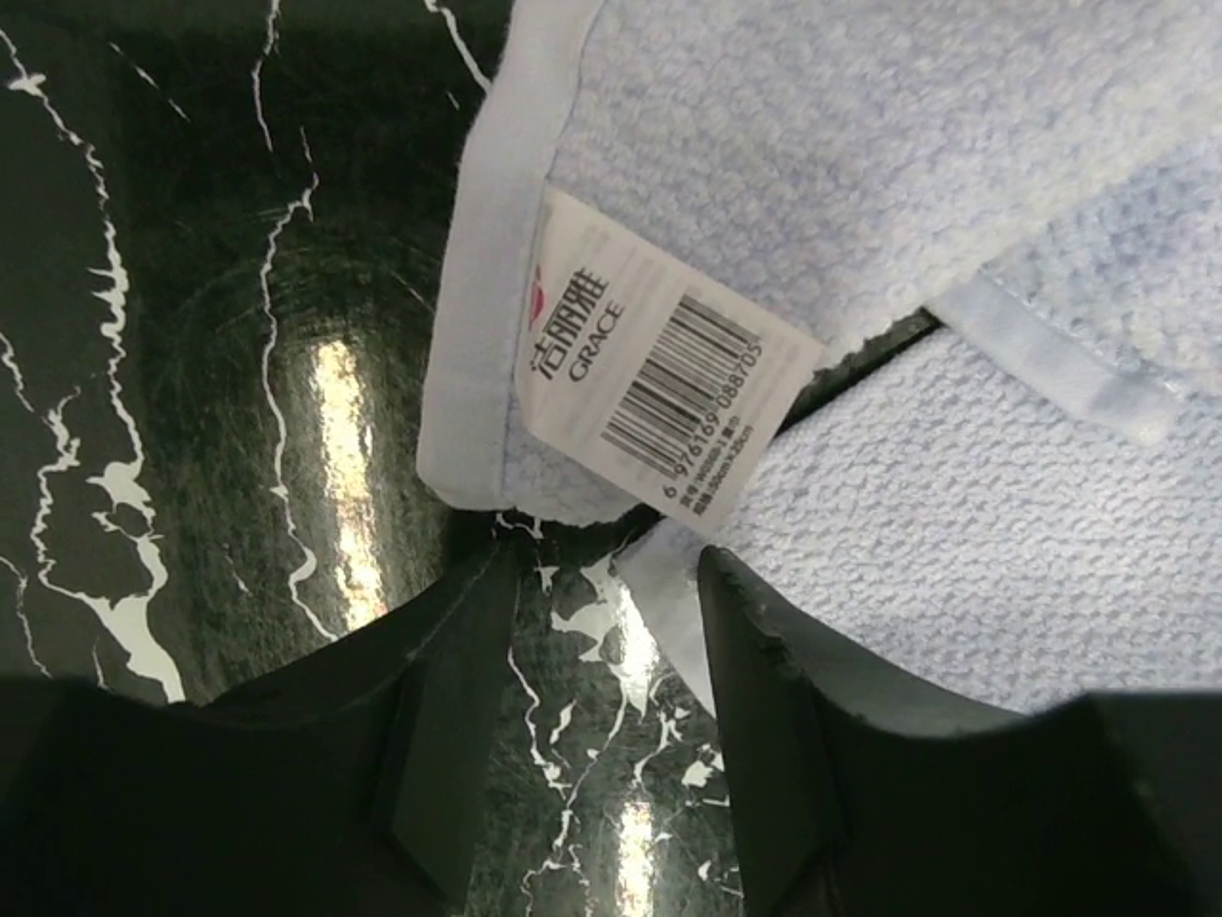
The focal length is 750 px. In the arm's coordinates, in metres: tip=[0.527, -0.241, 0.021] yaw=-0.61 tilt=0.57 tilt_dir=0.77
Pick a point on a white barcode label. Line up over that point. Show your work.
White barcode label: pixel (655, 373)
Spot straight below the gripper: (601, 552)
Error right in the picture ≈ 0.003 m
Error up in the picture ≈ 0.045 m
Picture right, in the arm's axes = (cos(yaw), sin(yaw)) = (cos(-0.61), sin(-0.61)) = (0.820, -0.573)
Picture up, in the arm's axes = (-sin(yaw), cos(yaw)) = (0.573, 0.820)
Move = error right × picture right + error up × picture up = 0.003 × (0.820, -0.573) + 0.045 × (0.573, 0.820) = (0.028, 0.035) m
New position = tip + move = (0.527, -0.241) + (0.028, 0.035) = (0.555, -0.206) m
Distance to move = √(0.028² + 0.035²) = 0.045 m
Already lined up (within 0.02 m)? 0.045 ≥ 0.02, so no
